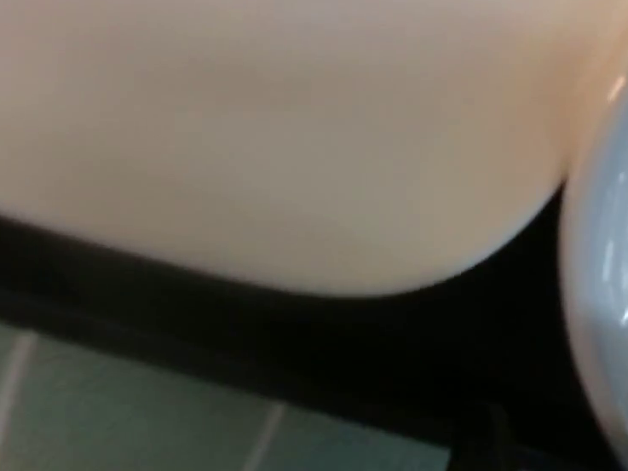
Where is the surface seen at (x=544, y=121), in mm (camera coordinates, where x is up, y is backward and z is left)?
(18, -121, -37)

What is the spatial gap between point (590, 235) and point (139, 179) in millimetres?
70

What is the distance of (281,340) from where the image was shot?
0.131 metres

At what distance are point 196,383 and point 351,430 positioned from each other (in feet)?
0.095

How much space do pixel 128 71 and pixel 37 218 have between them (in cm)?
2.6

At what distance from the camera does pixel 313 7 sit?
11.4 centimetres

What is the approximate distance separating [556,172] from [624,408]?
1.70 inches

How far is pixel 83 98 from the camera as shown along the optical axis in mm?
115

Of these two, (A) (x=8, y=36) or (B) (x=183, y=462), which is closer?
(A) (x=8, y=36)

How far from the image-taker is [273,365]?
0.132 meters

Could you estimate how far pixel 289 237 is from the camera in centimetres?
12.4

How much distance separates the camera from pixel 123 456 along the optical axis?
136 mm

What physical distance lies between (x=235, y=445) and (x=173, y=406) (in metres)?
0.013

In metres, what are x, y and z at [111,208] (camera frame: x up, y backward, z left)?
(0.004, -0.120, 0.030)

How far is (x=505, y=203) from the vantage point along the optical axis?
0.407ft

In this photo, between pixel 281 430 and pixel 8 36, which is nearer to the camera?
pixel 8 36

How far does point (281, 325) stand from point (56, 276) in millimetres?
36

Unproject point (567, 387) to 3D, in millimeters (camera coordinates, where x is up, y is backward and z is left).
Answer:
(-29, -141, -47)

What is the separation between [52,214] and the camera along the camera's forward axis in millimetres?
119

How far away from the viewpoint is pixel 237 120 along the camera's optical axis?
118 millimetres
